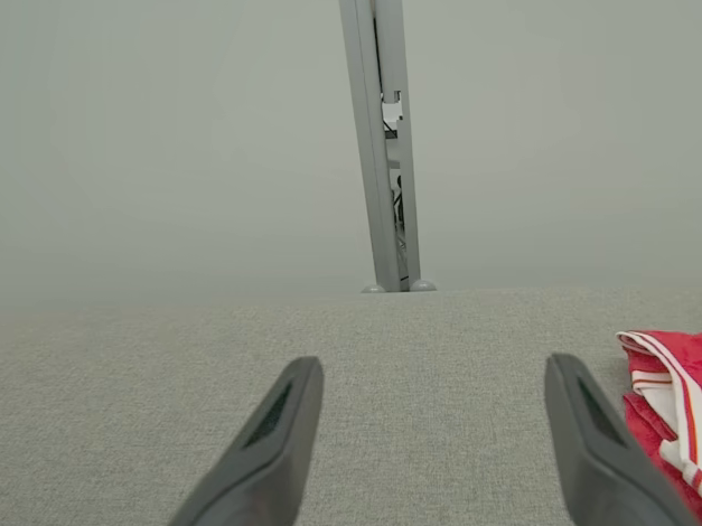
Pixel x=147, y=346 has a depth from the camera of 45.1 centimetres.
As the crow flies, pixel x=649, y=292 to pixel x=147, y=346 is 41.9 centimetres.
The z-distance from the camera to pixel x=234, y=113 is 75.6 centimetres.
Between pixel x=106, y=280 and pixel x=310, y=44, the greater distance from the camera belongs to pixel x=106, y=280.
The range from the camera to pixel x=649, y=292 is 45.3 centimetres.
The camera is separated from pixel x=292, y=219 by 79.9 centimetres.
